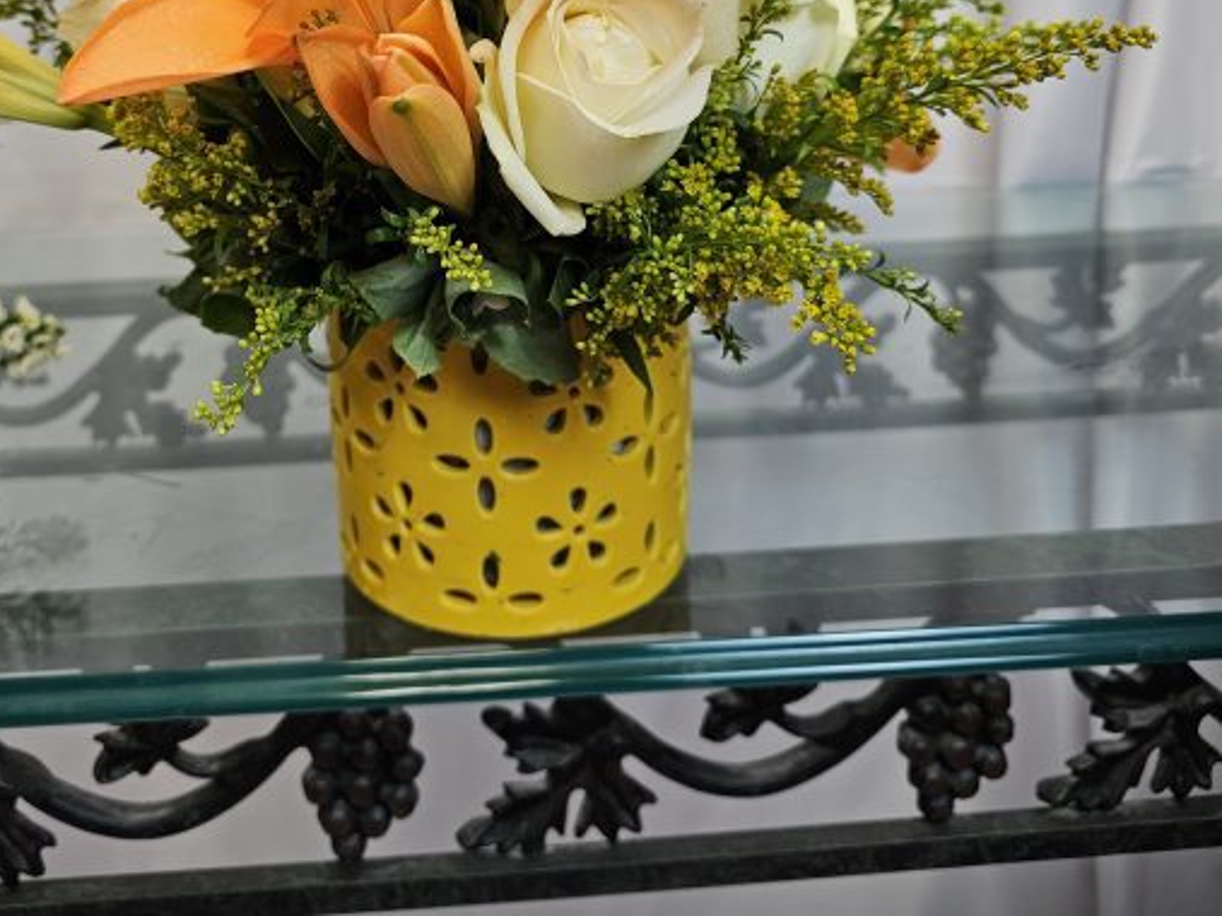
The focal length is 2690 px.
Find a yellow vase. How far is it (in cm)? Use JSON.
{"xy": [507, 490], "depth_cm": 91.1}
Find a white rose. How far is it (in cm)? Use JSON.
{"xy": [601, 73], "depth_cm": 82.2}
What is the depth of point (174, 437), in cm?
115.5
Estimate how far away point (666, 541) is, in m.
0.962
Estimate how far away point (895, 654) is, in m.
0.936
